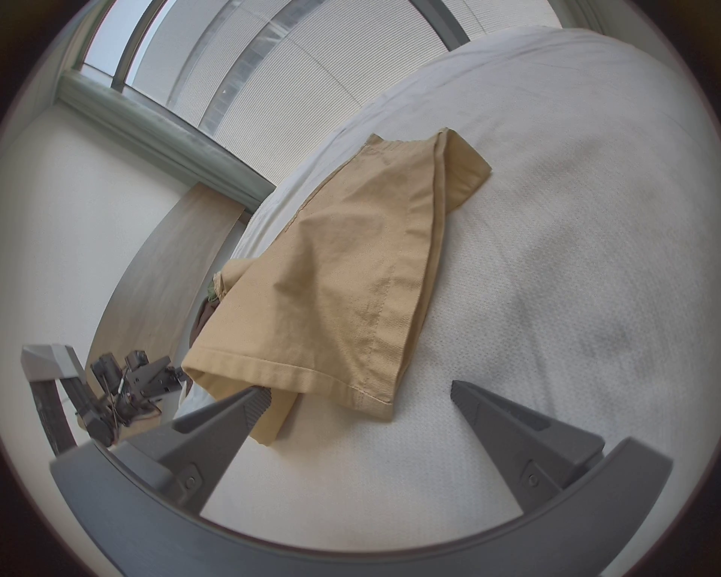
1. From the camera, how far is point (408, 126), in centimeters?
24.0
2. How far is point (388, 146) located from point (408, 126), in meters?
0.053
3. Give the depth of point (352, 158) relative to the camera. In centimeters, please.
30.7
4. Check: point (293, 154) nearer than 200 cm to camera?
yes
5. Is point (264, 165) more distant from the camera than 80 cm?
yes
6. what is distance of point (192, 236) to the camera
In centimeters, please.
86.8
